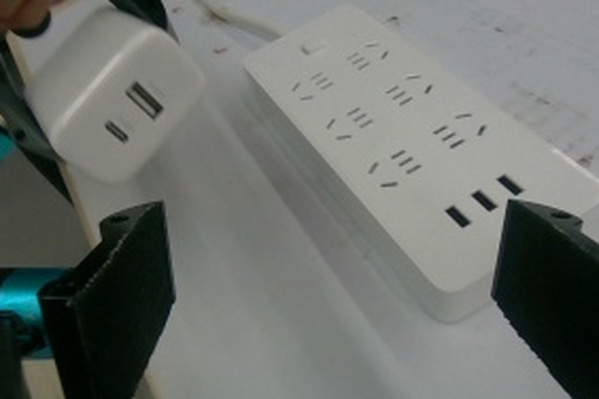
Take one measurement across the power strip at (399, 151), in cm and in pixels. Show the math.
Actual size ≈ 9.3 cm
Edges: (337, 212), (467, 87)
Size in pixels = √((467 - 337)² + (212 - 87)²) = 180 px
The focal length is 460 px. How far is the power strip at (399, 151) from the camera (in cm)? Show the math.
Depth = focal length · actual size / size in pixels = 460 · 9.3 / 180 = 23.8 cm
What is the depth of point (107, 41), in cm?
13.7
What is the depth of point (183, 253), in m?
0.264
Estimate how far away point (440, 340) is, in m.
0.201
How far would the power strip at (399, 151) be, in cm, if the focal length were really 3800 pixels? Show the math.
Depth = focal length · actual size / size in pixels = 3800 · 9.3 / 180 = 196.3 cm
